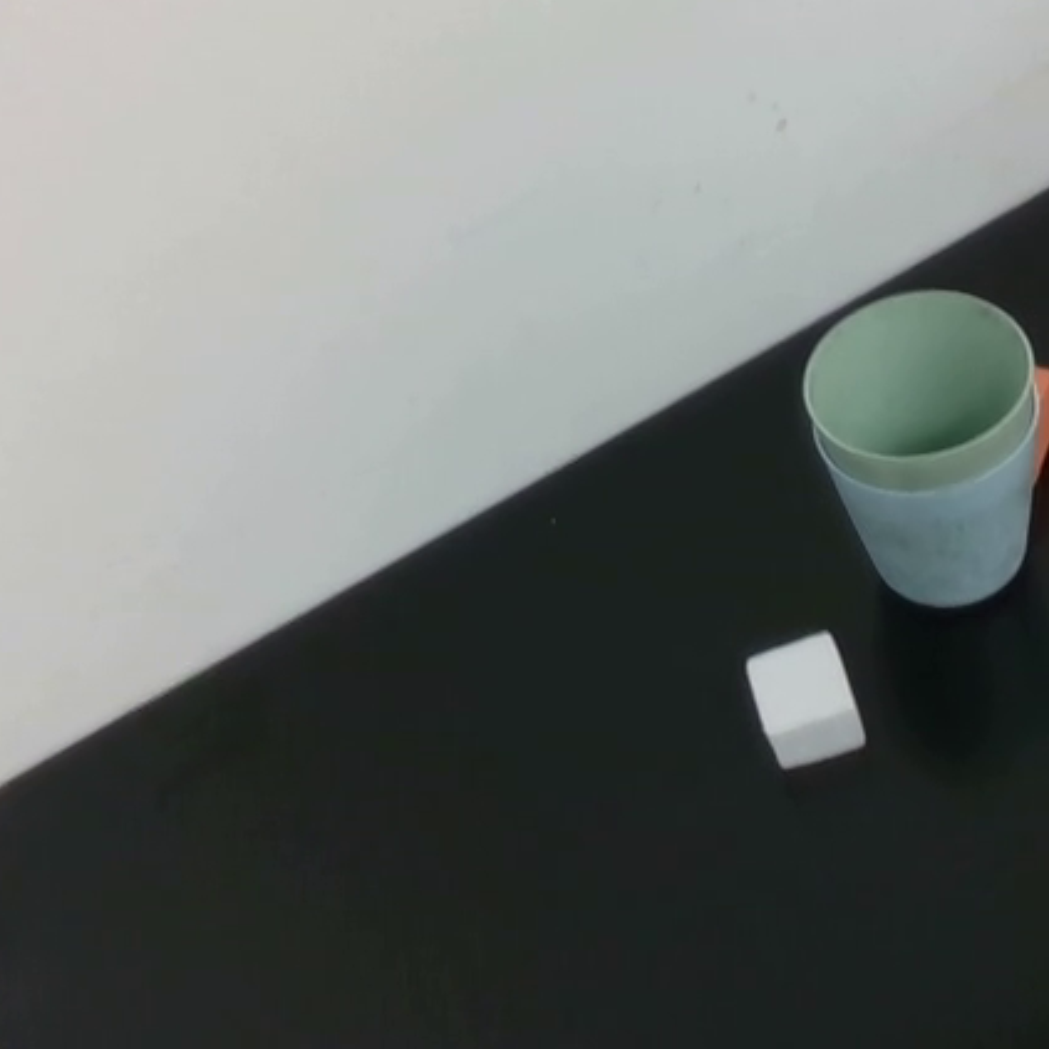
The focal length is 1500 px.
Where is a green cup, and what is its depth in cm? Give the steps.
Position in the image: (918, 393)
Opposite edges: (804, 397), (1032, 384)
Size in pixels = sqrt((1032 - 804)^2 + (397 - 384)^2) = 228 px
Physical size: about 7.9 cm
Distance = focal length * physical size / size in pixels = 1500 * 7.9 / 228 = 52.0 cm
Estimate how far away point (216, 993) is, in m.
0.561
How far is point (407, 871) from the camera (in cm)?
57.4
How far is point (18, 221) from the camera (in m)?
0.505
